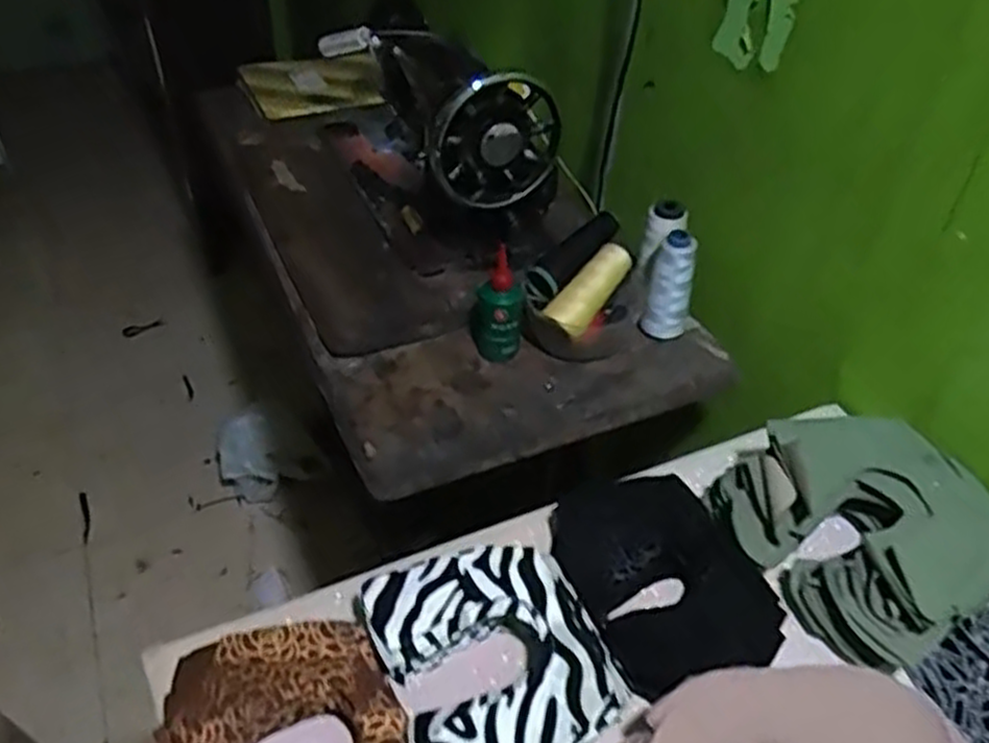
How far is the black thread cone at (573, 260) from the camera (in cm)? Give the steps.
Endpoints: (528, 297), (611, 214)
True span: about 11.8 cm
Span in the image = sqrt((611 - 528)^2 + (297 - 214)^2) = 117 px
Focal length: about 820 px
Depth = focal length * true span / span in the image = 820 * 11.8 / 117 = 82.7 cm
